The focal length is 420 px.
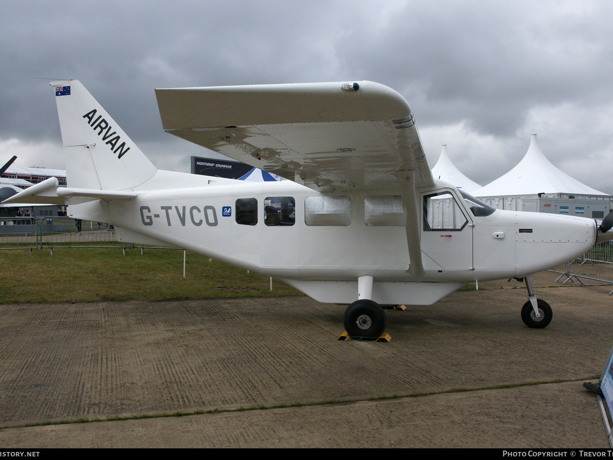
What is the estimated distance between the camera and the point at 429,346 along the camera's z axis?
5.55m

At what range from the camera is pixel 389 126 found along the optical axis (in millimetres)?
3390

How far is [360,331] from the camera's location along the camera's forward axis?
5827 millimetres

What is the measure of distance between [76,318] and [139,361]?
114 inches

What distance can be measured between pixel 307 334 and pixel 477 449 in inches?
140

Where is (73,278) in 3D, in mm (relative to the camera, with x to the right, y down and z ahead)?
(-5856, 1211, 10689)

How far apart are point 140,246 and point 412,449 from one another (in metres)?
15.6

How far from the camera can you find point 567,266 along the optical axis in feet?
44.0

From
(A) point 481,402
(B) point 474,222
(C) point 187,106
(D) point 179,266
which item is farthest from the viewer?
(D) point 179,266

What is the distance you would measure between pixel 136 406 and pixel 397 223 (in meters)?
4.30

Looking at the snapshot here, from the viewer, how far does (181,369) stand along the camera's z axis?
469cm

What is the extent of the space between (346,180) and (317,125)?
8.65 ft

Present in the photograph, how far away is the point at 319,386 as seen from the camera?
415 centimetres

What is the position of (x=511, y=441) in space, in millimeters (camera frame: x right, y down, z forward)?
(1469, 1519, 2989)

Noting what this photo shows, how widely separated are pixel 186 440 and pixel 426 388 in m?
2.28

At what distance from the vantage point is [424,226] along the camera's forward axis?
21.2ft

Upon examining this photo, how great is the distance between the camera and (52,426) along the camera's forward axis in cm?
332

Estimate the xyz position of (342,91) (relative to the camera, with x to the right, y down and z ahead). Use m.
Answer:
(0.25, -0.94, 2.86)

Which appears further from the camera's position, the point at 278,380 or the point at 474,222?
the point at 474,222

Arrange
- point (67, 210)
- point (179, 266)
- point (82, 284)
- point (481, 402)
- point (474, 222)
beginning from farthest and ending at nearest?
point (179, 266) > point (82, 284) > point (67, 210) > point (474, 222) > point (481, 402)

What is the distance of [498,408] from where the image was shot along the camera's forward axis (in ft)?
11.7

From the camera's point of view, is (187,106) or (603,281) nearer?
(187,106)

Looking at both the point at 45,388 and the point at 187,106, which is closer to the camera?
the point at 187,106
